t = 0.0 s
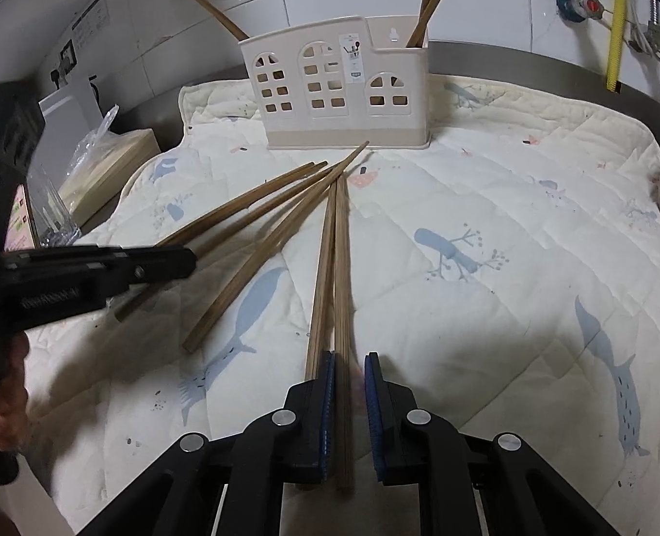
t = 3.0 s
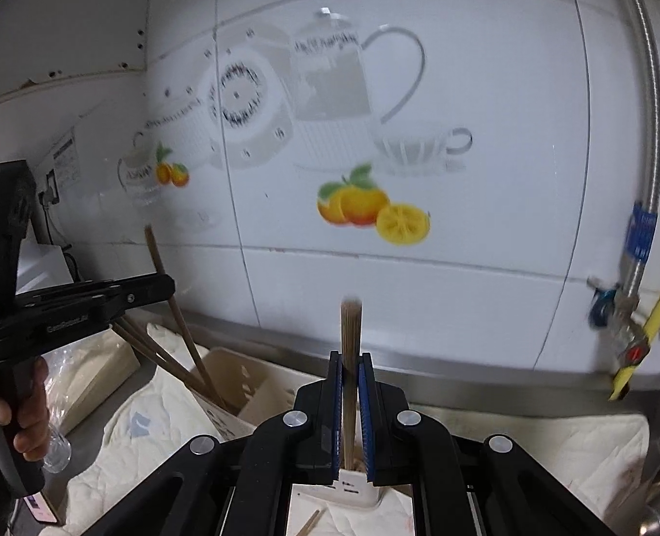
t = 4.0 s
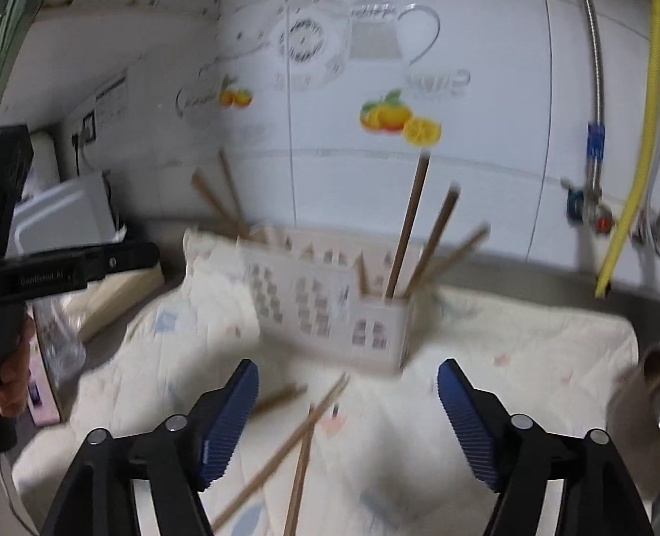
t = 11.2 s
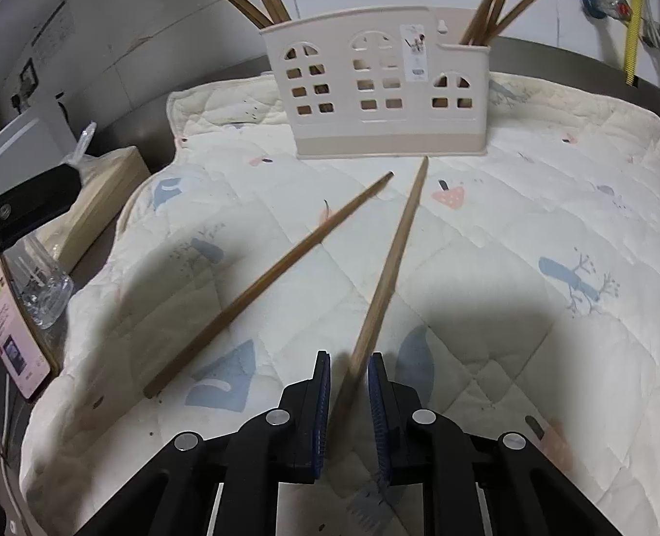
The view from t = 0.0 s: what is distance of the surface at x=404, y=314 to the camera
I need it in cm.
Around 14 cm.
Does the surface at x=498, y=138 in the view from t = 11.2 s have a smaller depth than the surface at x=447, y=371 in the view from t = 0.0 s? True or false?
False.
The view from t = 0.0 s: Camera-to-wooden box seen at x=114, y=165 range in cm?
Around 39 cm.
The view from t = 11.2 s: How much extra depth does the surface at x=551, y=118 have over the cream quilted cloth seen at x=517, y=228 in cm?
Around 9 cm.
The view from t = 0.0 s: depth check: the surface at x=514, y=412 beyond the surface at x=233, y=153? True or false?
False.
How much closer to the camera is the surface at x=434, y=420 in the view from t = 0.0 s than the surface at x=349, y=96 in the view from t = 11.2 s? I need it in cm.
16 cm.
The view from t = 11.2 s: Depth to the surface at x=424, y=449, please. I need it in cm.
Around 7 cm.
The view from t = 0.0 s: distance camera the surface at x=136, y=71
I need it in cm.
Around 42 cm.
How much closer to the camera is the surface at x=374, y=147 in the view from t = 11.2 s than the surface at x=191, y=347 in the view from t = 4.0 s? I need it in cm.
11 cm.
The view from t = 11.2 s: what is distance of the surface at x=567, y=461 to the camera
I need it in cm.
Around 7 cm.
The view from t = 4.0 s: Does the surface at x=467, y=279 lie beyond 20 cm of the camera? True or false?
True.
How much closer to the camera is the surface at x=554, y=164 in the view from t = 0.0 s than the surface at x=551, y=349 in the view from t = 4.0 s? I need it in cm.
7 cm.
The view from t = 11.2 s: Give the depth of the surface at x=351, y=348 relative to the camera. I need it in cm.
Around 14 cm.
